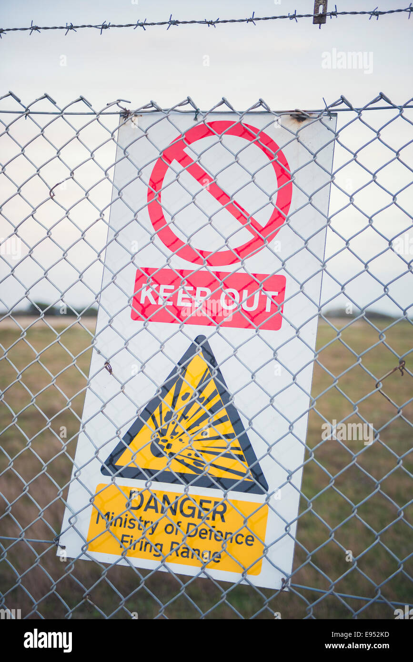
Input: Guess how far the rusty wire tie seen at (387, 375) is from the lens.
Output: I'd estimate 84.8 cm.
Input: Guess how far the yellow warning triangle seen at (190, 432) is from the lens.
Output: I'd estimate 102.2 cm.
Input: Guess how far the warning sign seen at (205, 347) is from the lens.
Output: I'd estimate 102.9 cm.
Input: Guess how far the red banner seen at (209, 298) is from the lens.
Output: I'd estimate 102.3 cm.
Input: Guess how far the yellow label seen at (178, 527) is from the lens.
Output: I'd estimate 100.6 cm.
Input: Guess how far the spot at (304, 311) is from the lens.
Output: I'd estimate 99.8 cm.
